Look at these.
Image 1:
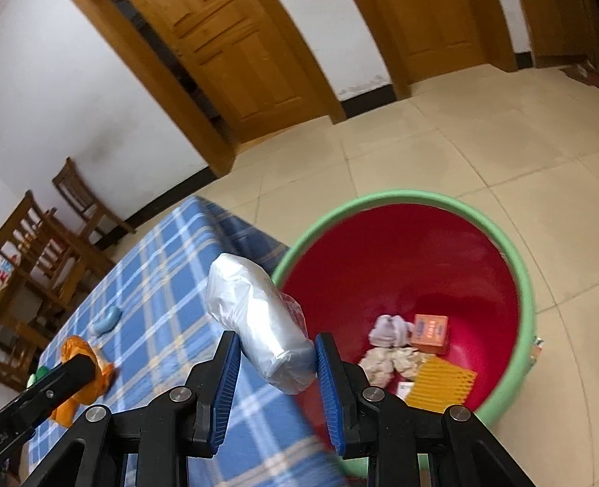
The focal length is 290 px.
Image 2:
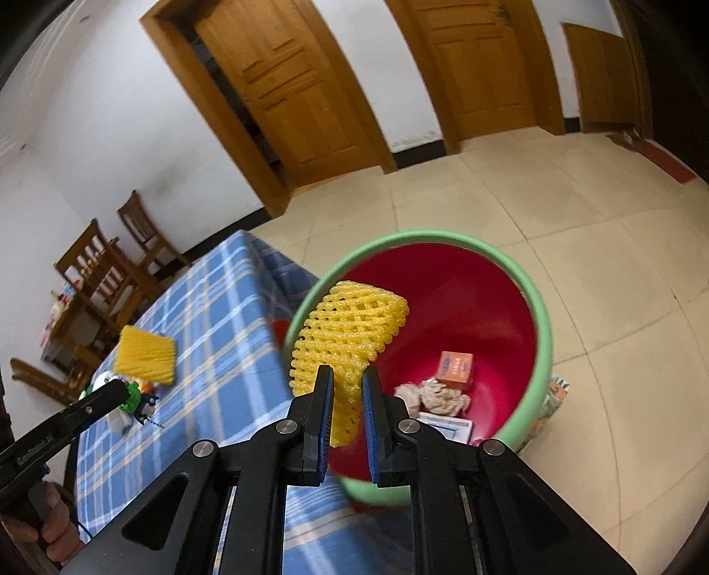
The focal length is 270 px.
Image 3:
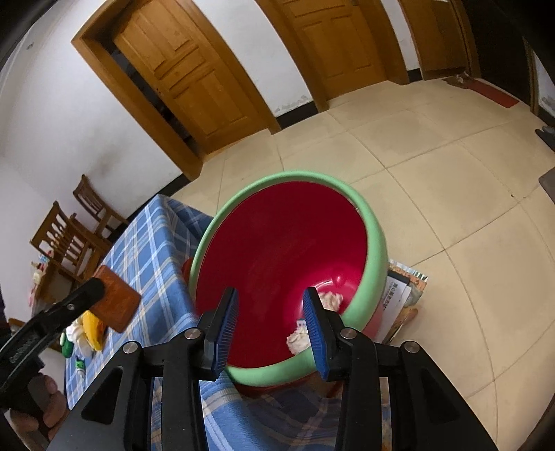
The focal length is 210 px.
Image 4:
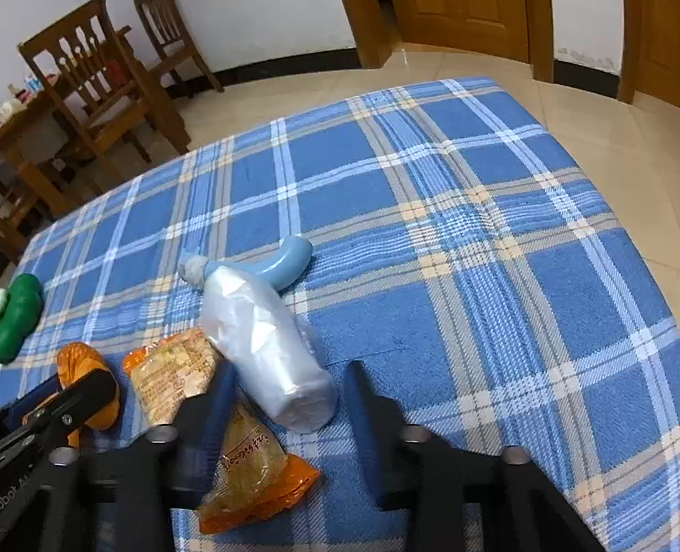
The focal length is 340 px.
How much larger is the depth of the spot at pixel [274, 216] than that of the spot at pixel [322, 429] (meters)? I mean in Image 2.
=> roughly 1.89 m
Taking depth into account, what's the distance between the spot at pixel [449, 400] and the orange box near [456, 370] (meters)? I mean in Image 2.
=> roughly 0.05 m
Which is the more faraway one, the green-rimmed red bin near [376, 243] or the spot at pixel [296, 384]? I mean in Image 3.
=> the spot at pixel [296, 384]
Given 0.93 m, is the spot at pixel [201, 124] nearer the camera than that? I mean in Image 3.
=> no
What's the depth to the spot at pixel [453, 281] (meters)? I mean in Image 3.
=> roughly 0.49 m
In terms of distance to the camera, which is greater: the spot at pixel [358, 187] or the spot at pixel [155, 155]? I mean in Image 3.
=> the spot at pixel [155, 155]
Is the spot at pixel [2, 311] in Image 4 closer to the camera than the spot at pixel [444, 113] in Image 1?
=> yes
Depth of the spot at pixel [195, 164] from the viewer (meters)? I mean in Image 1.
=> roughly 1.94 m
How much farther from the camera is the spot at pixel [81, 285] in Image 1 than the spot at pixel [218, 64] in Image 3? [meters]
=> 0.33 m
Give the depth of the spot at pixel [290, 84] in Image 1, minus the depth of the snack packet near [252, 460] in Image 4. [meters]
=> 1.66 m
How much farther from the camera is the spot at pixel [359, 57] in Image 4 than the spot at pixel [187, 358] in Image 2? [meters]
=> 1.27 m
